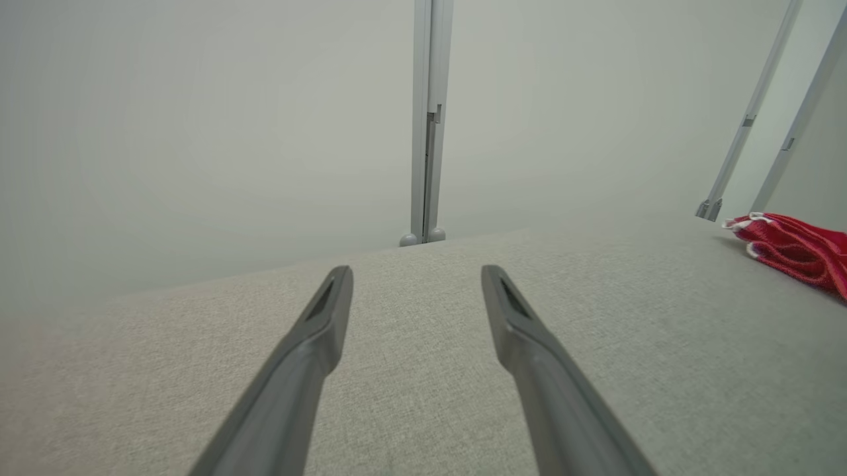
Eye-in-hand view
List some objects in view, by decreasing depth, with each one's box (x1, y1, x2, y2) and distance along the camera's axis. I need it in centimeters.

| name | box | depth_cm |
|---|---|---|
| grey metal pole | [695, 0, 802, 221] | 104.2 |
| grey metal pole | [400, 0, 453, 247] | 54.8 |

